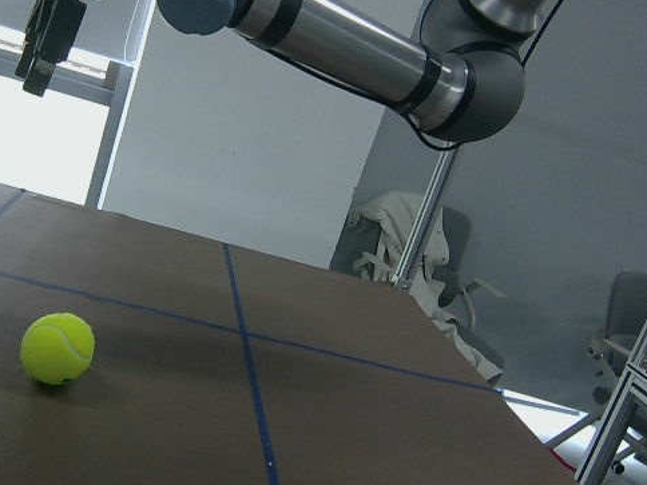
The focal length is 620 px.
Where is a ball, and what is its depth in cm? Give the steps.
Pixel: (58, 345)
Edges: (20, 348), (94, 348)
Apparent span = 94 - 20 = 74 px
Real span: about 6.7 cm
Distance from the camera = focal length * real span / apparent span = 620 * 6.7 / 74 = 56.1 cm
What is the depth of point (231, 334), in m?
0.84
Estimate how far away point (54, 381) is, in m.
0.59
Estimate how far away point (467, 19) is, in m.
0.73
